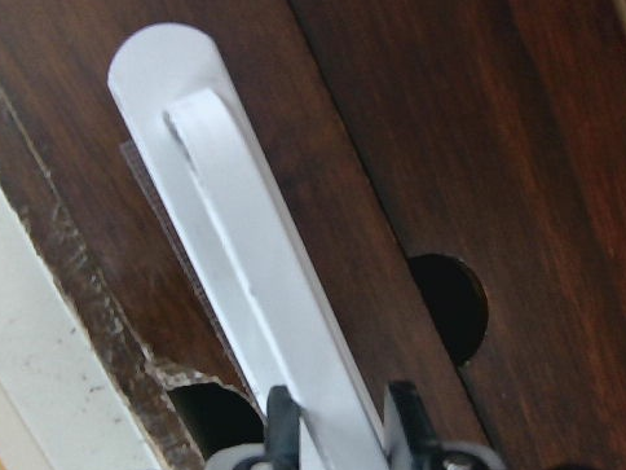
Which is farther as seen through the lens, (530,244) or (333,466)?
(530,244)

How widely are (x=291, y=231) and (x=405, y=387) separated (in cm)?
4.8

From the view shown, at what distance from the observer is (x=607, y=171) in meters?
0.200

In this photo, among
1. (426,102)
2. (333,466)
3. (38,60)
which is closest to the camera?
(333,466)

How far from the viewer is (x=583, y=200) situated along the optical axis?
19.9 cm

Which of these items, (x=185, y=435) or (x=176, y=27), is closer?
(x=176, y=27)

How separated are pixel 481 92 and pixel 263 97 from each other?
0.223 feet

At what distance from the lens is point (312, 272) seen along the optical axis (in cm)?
15.8

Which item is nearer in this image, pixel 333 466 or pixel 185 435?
pixel 333 466

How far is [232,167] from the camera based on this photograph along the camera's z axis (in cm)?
14.2

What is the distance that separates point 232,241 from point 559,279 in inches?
4.54

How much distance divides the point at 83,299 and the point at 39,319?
0.015 meters

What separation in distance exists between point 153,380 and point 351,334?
0.060 metres

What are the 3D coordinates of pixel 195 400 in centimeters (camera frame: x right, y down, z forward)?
(-3.5, 4.9, 17.7)

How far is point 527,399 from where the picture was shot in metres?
0.199

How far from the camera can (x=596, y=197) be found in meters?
0.200

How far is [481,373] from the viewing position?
0.641ft

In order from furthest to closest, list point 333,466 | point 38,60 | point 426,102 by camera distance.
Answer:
1. point 426,102
2. point 38,60
3. point 333,466

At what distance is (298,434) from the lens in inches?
4.98

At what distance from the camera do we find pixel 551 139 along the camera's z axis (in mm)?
195

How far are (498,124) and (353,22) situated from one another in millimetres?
55

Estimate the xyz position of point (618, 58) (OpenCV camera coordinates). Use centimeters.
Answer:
(9.8, -5.7, 19.8)

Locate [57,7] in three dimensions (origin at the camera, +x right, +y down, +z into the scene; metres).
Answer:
(-0.069, -0.061, 0.164)
